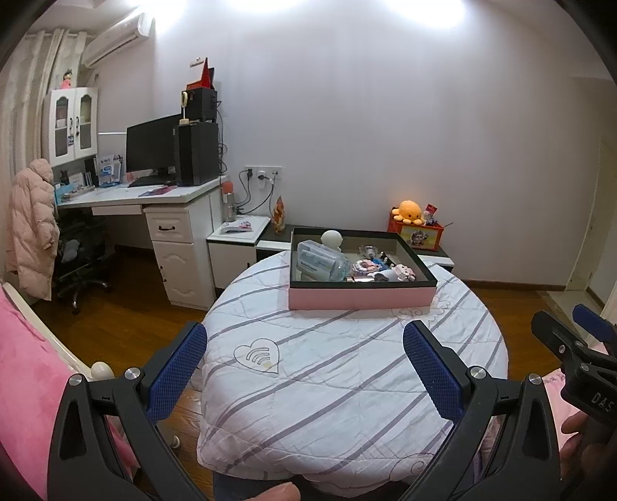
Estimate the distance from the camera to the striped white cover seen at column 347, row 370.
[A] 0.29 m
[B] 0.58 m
[A]
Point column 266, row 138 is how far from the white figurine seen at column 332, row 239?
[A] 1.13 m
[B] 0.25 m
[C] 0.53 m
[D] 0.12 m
[A]
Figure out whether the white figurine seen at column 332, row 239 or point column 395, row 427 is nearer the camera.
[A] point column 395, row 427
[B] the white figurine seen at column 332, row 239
[A]
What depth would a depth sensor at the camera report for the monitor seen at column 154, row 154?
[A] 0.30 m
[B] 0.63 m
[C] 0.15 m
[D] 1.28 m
[D]
